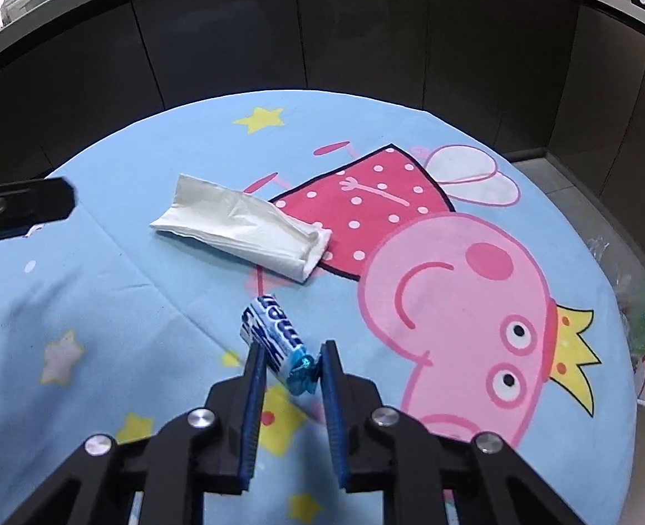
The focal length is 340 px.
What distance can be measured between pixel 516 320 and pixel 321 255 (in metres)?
0.11

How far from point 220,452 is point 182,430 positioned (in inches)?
0.41

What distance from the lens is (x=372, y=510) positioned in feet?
0.35

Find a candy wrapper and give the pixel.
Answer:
(276, 344)

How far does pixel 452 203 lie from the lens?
0.21 metres

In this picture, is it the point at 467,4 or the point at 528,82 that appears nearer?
the point at 467,4

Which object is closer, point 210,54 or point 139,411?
point 139,411

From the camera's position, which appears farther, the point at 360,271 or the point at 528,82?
the point at 528,82

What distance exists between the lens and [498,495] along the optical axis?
0.05m

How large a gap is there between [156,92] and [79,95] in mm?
184

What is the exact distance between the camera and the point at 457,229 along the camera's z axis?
0.637ft

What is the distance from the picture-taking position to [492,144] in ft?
3.48

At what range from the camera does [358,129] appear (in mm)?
272

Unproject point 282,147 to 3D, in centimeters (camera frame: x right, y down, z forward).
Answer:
(-3.1, -9.2, 26.2)

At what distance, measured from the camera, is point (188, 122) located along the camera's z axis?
312mm

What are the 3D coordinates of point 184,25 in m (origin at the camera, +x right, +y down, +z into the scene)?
(-0.269, -0.485, 0.533)

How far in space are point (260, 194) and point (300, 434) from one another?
15.6 cm

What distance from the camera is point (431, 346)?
0.491ft
